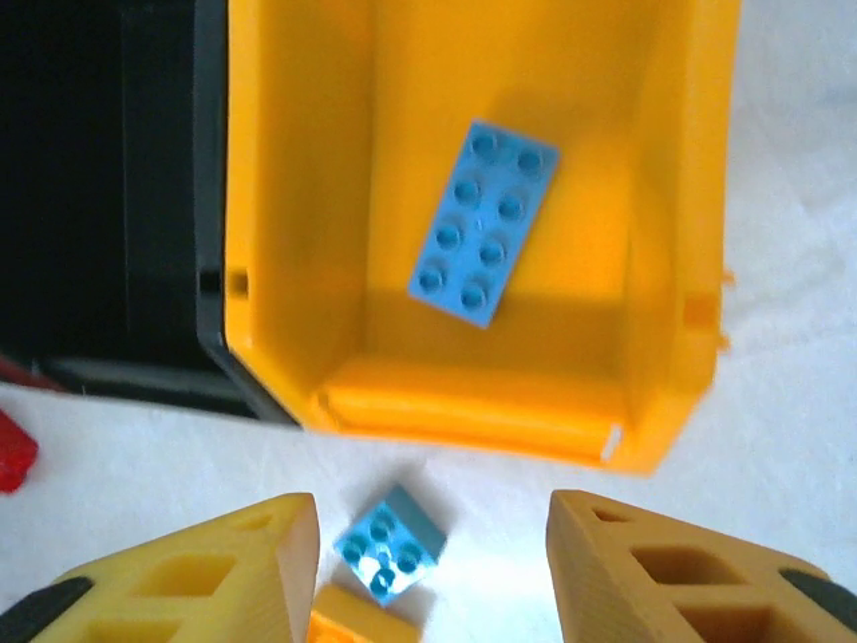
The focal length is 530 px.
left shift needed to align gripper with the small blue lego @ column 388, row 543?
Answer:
yes
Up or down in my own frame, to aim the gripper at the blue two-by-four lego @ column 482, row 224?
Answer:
up
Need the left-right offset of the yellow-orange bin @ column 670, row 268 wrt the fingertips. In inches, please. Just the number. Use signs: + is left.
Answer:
-2.2
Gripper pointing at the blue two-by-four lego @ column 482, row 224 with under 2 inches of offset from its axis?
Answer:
yes
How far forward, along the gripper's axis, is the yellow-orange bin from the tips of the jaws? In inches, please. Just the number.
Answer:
1.8
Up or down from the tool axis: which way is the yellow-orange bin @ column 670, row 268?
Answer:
up
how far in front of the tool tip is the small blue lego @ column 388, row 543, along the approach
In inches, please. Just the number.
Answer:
3.0
